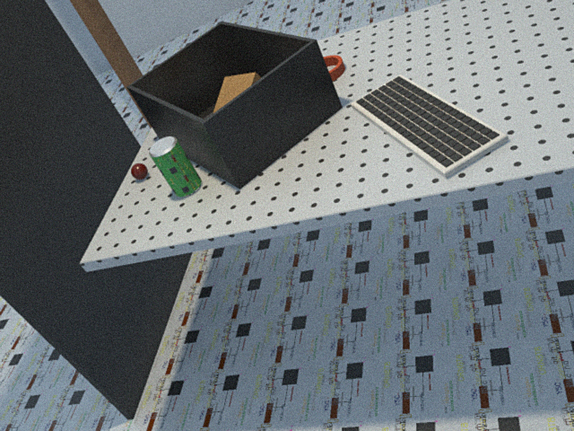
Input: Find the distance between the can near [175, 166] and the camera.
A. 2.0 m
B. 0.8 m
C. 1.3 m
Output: C
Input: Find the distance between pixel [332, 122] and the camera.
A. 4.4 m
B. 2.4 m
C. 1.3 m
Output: C
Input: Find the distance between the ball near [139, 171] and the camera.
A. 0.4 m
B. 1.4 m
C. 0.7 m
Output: B
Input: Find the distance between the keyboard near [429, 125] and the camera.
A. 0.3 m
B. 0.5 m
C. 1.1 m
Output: C
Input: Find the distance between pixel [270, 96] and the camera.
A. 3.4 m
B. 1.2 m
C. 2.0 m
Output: B
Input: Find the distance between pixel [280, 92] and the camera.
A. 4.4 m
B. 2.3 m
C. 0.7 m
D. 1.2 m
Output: D
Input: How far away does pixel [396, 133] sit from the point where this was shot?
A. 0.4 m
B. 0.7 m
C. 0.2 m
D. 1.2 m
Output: D
